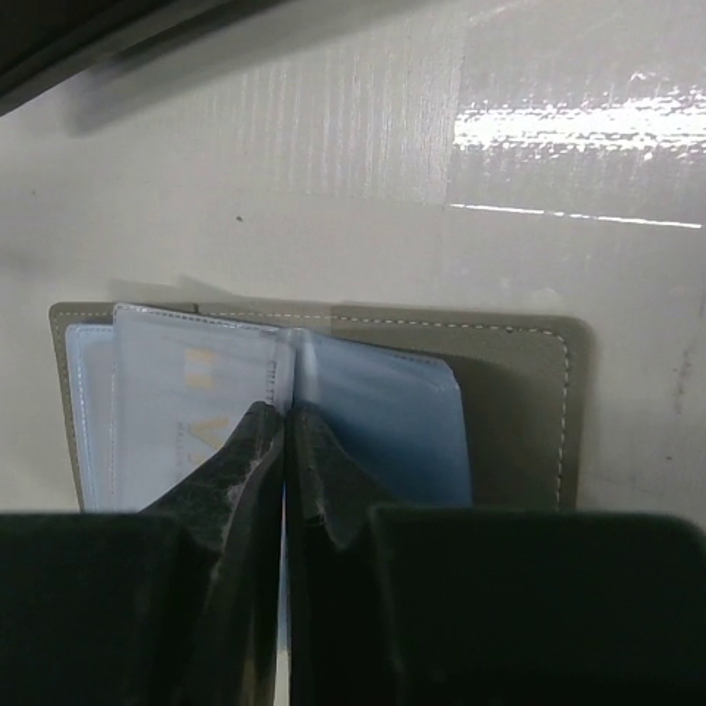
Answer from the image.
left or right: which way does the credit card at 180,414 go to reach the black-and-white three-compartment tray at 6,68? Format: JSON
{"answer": "left"}
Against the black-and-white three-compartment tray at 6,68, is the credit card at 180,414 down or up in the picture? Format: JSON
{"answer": "down"}
